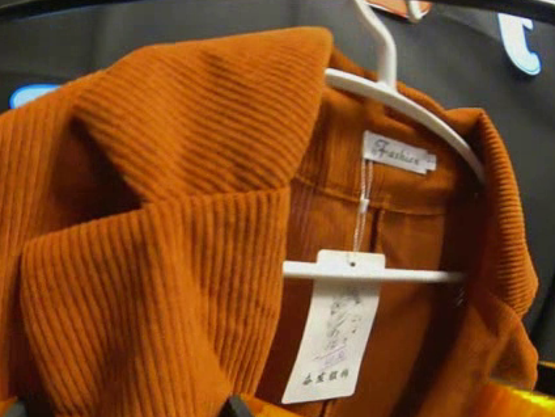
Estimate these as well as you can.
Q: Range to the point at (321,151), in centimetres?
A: Depth: 20.2 cm.
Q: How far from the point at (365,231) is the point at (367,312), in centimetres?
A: Straight line: 4.9 cm.
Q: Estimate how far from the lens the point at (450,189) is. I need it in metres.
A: I'd estimate 0.251 m.
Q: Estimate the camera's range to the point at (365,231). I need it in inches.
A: 8.7 in, roughly.
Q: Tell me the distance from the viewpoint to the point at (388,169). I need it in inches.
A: Its depth is about 8.7 in.
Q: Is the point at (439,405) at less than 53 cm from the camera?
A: yes
